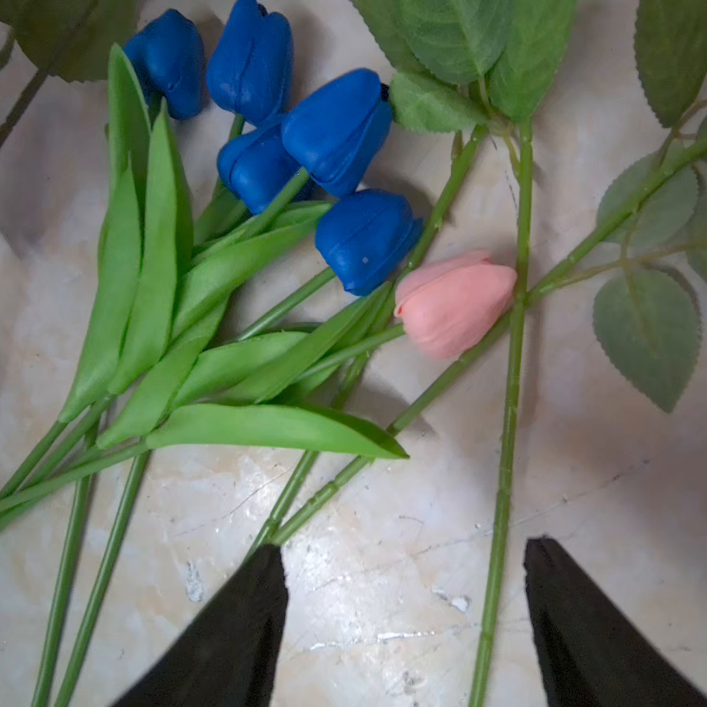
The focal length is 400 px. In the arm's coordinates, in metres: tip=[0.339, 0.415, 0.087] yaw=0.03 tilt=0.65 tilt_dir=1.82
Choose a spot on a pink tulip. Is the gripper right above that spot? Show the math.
Pink tulip: at (455, 296)
Where the gripper would land: (432, 509)
Offset right in the picture ~ 0.012 m
Offset up in the picture ~ 0.075 m
Picture right, in the arm's axes = (cos(yaw), sin(yaw)) = (cos(0.03), sin(0.03)) = (1.000, 0.030)
Picture up, in the arm's axes = (-sin(yaw), cos(yaw)) = (-0.030, 1.000)
Move = offset right * picture right + offset up * picture up = 0.012 * (1.000, 0.030) + 0.075 * (-0.030, 1.000) = (0.010, 0.075) m
Target = tip + move = (0.339, 0.415) + (0.010, 0.075) = (0.349, 0.490) m
Distance to move = sqrt(0.010**2 + 0.075**2) = 0.076 m
Lined up (within 0.02 m)? 0.076 >= 0.02, so no
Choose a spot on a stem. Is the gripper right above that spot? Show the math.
Stem: at (129, 496)
Where the gripper would land: (432, 509)
Offset right in the picture ~ -0.141 m
Offset up in the picture ~ 0.001 m
Picture right, in the arm's axes = (cos(yaw), sin(yaw)) = (cos(0.03), sin(0.03)) = (1.000, 0.030)
Picture up, in the arm's axes = (-sin(yaw), cos(yaw)) = (-0.030, 1.000)
Move = offset right * picture right + offset up * picture up = -0.141 * (1.000, 0.030) + 0.001 * (-0.030, 1.000) = (-0.141, -0.003) m
Target = tip + move = (0.339, 0.415) + (-0.141, -0.003) = (0.198, 0.412) m
Distance to move = sqrt((-0.141)**2 + (-0.003)**2) = 0.141 m
Lined up (within 0.02 m)? 0.141 >= 0.02, so no
